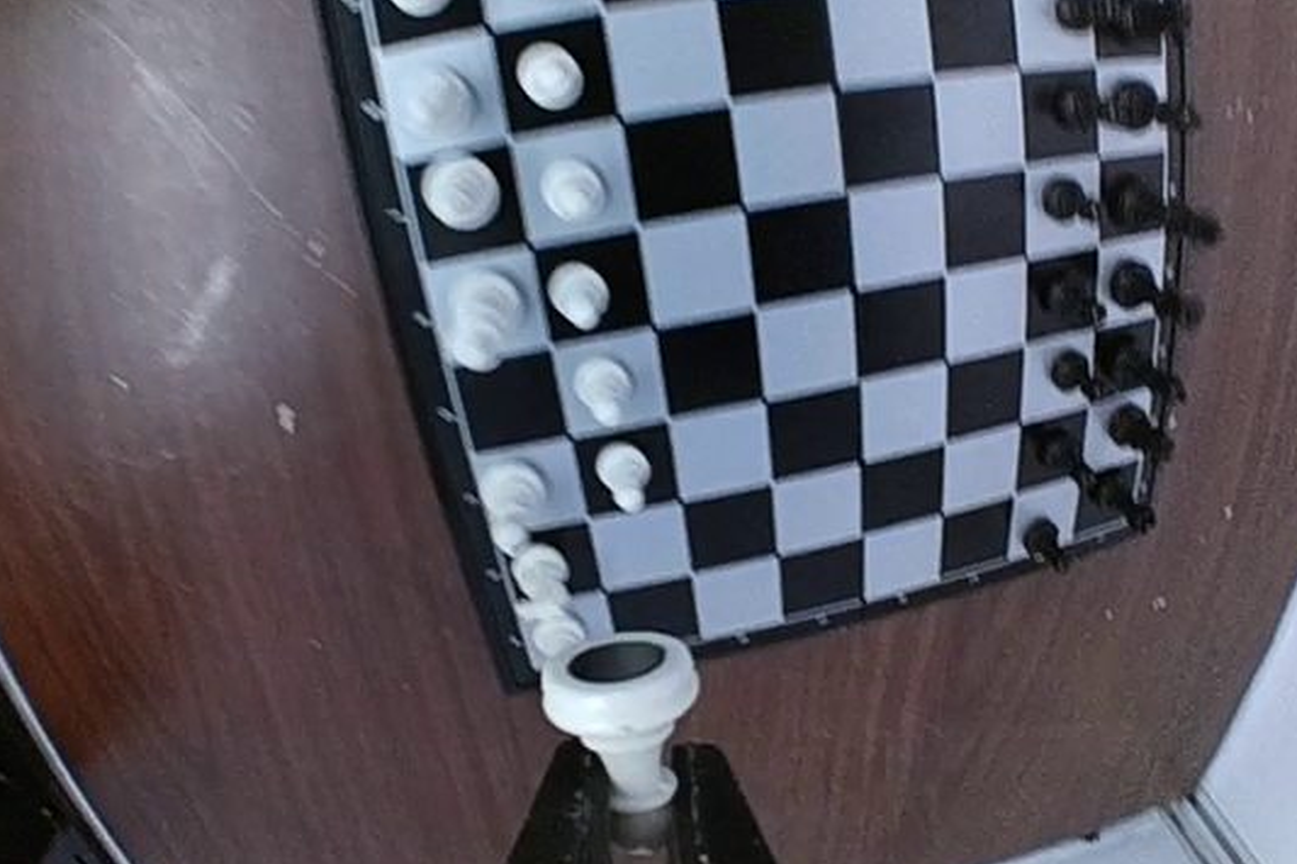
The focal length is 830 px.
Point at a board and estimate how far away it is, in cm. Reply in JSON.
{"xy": [833, 66], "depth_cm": 22.6}
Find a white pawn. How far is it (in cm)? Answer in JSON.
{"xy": [551, 79], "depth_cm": 21.6}
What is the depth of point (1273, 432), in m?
0.321
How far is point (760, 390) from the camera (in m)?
0.260
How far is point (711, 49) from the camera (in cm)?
22.1
